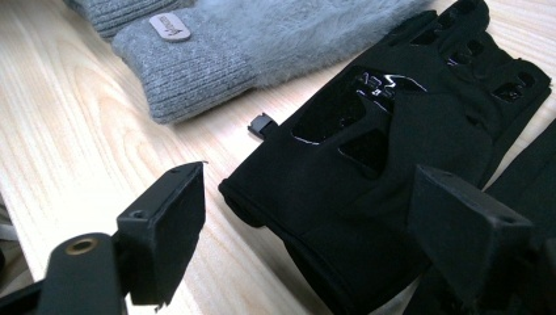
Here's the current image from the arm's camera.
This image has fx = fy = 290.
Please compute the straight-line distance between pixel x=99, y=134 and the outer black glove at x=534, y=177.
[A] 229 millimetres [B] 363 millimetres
A
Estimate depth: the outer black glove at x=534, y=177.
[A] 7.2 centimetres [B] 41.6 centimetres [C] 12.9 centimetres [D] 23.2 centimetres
C
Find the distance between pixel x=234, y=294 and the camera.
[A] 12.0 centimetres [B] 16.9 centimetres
A
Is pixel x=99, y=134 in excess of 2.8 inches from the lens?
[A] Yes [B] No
A
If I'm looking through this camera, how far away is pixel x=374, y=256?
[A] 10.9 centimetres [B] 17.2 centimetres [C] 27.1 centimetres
A
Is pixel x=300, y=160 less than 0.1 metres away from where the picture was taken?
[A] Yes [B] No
B
